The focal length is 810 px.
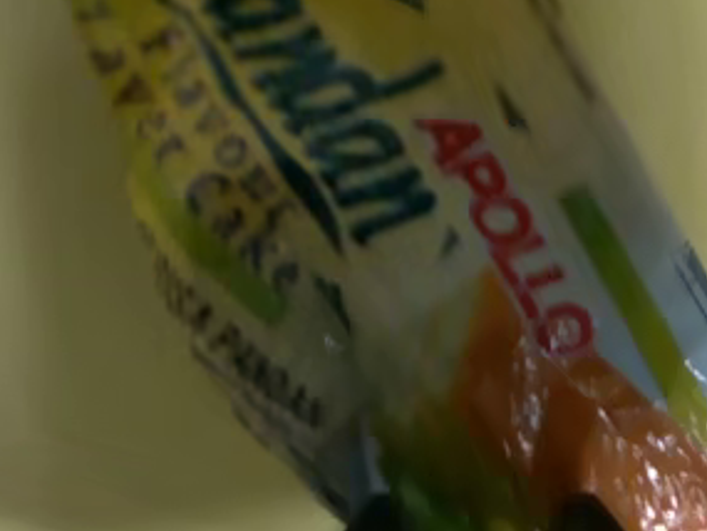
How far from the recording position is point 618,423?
83mm

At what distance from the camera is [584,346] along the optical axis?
83 mm

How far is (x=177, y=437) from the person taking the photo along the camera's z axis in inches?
4.20

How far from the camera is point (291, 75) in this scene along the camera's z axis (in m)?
0.085

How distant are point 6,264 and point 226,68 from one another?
3.8 centimetres

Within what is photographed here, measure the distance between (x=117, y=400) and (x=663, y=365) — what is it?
66mm

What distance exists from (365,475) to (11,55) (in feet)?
0.206

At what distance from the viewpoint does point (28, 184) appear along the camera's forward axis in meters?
0.101

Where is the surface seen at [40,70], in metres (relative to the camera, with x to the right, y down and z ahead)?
(-0.036, -0.023, 0.100)

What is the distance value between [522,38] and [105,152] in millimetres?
51

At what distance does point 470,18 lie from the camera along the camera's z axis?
84mm

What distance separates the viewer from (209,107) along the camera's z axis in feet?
0.281

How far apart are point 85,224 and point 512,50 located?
0.055 meters

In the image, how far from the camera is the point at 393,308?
0.277 ft

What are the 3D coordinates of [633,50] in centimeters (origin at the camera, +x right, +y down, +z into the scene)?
(3.6, -2.8, 10.0)

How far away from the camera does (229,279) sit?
86 millimetres

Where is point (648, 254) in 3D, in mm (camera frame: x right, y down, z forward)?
(32, -1, 84)

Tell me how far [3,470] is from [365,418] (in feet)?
0.162
